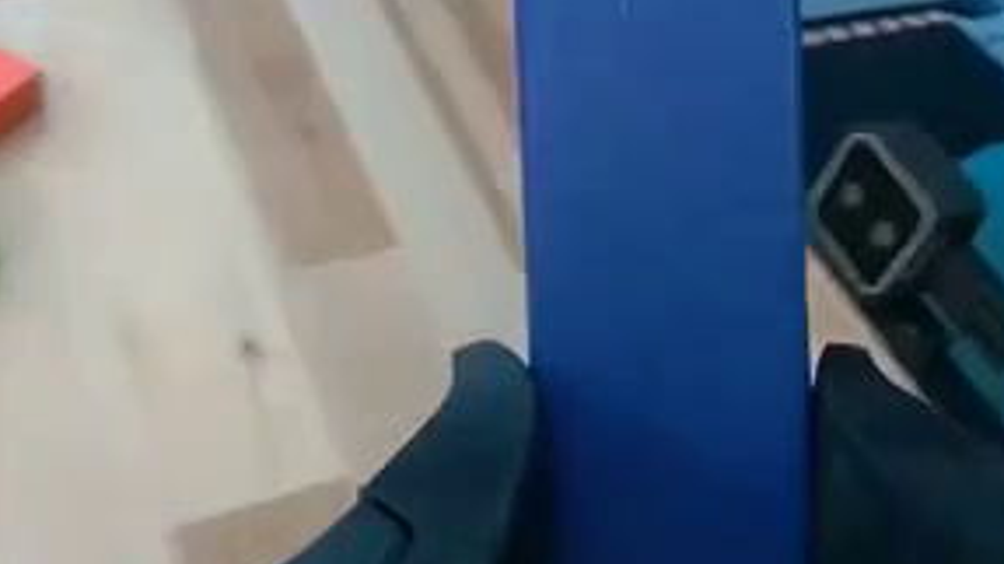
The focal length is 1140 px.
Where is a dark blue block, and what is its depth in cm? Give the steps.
Position in the image: (659, 15)
Edge pixels: (528, 292), (804, 280)
Size in the image = sqrt((804 - 528)^2 + (292 - 280)^2) = 276 px
Physical size: about 2.3 cm
Distance from the camera = focal length * physical size / size in the image = 1140 * 2.3 / 276 = 9.5 cm
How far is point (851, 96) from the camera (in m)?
1.791
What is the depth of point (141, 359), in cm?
32.2
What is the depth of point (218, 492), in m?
0.299
